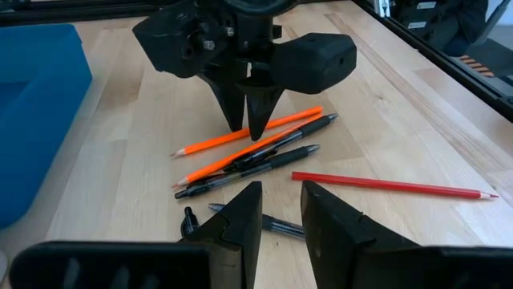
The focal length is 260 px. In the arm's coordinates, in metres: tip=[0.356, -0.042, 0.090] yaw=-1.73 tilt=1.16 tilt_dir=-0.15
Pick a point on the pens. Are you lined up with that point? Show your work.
Pens: at (258, 167)
Spot straight below the gripper: (276, 278)
Offset right in the picture ≈ -0.012 m
Offset up in the picture ≈ 0.094 m
Picture right, in the arm's axes = (cos(yaw), sin(yaw)) = (cos(-1.73), sin(-1.73)) = (-0.159, -0.987)
Picture up, in the arm's axes = (-sin(yaw), cos(yaw)) = (0.987, -0.159)
Move = offset right × picture right + offset up × picture up = -0.012 × (-0.159, -0.987) + 0.094 × (0.987, -0.159) = (0.095, -0.003) m
Goal = tip + move = (0.356, -0.042) + (0.095, -0.003) = (0.451, -0.045) m
Length of the move = √(0.095² + (-0.003)²) = 0.095 m
Lined up (within 0.02 m)? 0.095 ≥ 0.02, so no
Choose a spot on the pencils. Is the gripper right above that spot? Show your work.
Pencils: at (226, 138)
Spot straight below the gripper: (276, 278)
Offset right in the picture ≈ -0.046 m
Offset up in the picture ≈ 0.134 m
Picture right, in the arm's axes = (cos(yaw), sin(yaw)) = (cos(-1.73), sin(-1.73)) = (-0.159, -0.987)
Picture up, in the arm's axes = (-sin(yaw), cos(yaw)) = (0.987, -0.159)
Move = offset right × picture right + offset up × picture up = -0.046 × (-0.159, -0.987) + 0.134 × (0.987, -0.159) = (0.140, 0.024) m
Goal = tip + move = (0.356, -0.042) + (0.140, 0.024) = (0.496, -0.018) m
Length of the move = √(0.140² + 0.024²) = 0.142 m
Lined up (within 0.02 m)? 0.142 ≥ 0.02, so no
